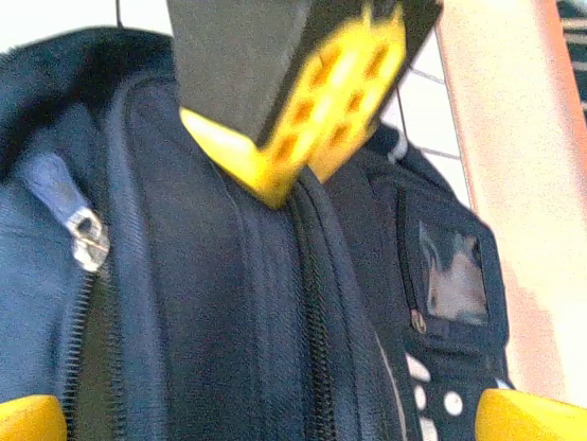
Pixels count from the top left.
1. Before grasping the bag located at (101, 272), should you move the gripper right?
Nope
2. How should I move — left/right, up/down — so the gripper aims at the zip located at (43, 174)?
6.9cm to the left and 3.8cm up
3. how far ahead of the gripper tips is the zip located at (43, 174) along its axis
Approximately 6.0cm
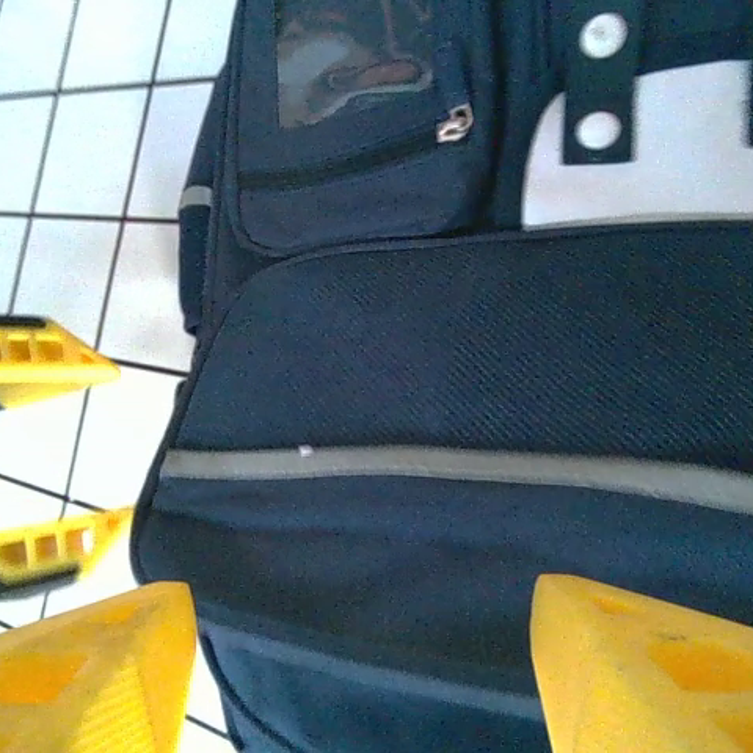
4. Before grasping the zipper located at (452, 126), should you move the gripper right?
Yep
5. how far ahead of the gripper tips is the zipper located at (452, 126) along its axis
Approximately 20.0cm
